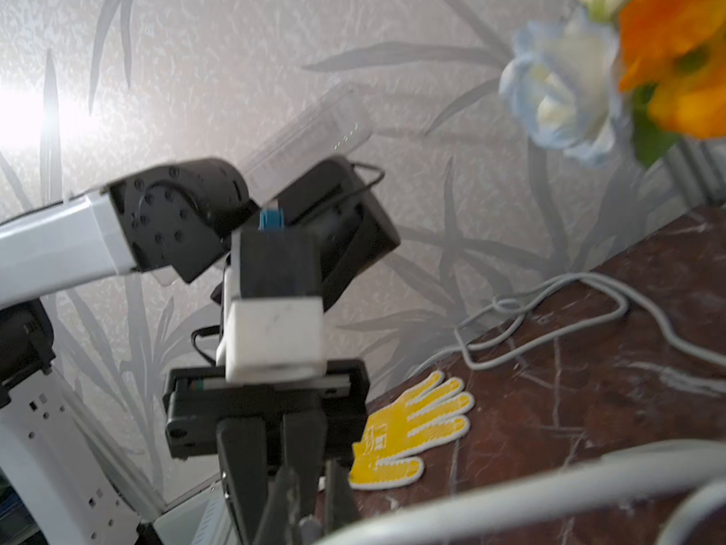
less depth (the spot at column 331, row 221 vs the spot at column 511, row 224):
the spot at column 331, row 221
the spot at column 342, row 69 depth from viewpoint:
54.9cm
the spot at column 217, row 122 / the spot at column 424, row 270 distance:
38.2cm
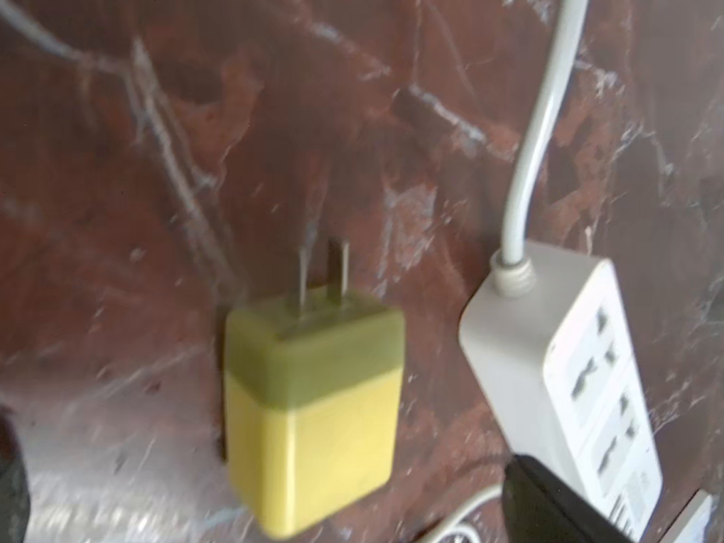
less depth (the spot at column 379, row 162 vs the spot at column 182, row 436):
the spot at column 182, row 436
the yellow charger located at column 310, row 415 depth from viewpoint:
10.8cm
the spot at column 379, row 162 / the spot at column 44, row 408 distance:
10.4cm
